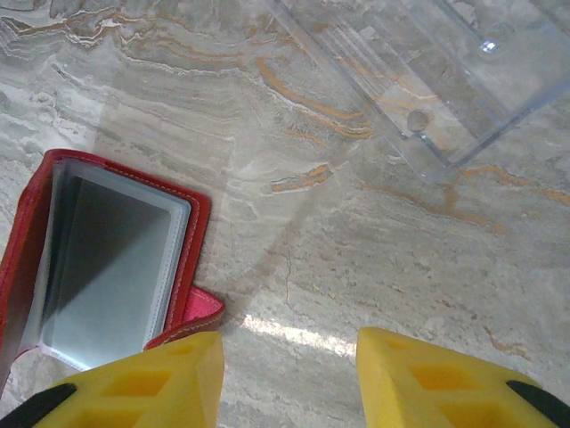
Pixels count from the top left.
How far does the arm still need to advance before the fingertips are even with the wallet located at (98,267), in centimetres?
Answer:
6.8 centimetres
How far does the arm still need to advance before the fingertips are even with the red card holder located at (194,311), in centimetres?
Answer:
5.1 centimetres
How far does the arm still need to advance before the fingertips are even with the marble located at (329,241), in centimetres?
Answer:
4.5 centimetres
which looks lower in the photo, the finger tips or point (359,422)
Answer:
point (359,422)
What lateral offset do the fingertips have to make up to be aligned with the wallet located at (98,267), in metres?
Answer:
0.090 metres left
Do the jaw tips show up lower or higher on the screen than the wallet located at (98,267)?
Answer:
lower
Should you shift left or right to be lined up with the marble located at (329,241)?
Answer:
right
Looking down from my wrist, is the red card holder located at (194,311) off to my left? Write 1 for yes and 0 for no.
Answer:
1
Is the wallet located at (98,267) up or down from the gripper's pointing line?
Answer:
down
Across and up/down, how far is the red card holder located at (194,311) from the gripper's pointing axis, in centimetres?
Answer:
4.1 centimetres left / 3.2 centimetres down
